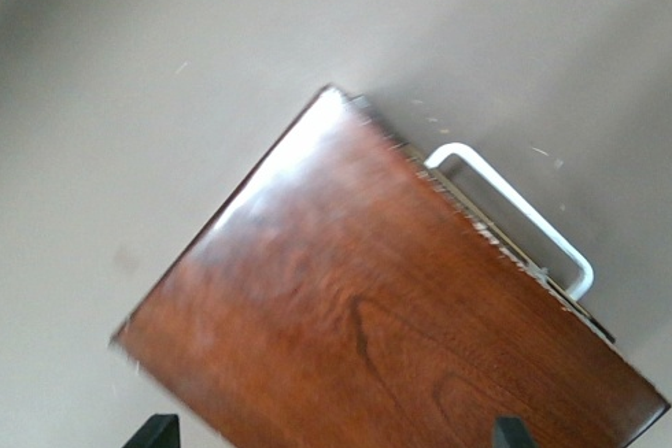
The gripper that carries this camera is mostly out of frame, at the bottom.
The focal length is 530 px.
Input: State the gripper-frame displacement from the fingertips to the handle. (Unit: millimetres)
Output: right: 111 millimetres, up: 106 millimetres and forward: 412 millimetres
